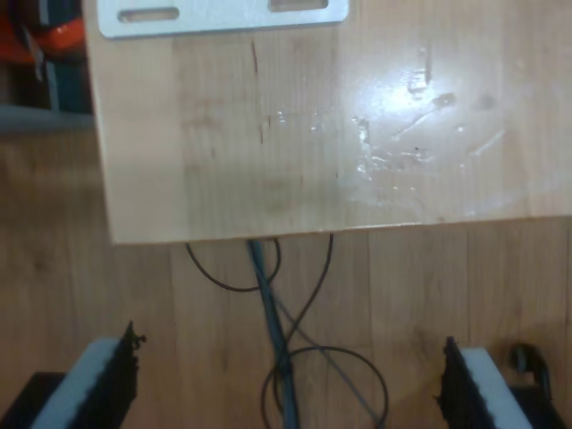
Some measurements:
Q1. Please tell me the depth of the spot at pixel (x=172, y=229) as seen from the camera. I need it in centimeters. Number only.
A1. 30.6

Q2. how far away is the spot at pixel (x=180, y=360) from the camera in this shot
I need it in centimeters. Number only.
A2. 76.6

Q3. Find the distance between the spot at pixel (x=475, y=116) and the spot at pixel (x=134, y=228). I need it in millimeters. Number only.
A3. 198

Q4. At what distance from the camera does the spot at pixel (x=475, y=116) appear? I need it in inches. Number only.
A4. 11.8

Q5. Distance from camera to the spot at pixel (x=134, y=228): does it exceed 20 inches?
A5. no

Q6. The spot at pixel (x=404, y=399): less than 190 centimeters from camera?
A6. yes

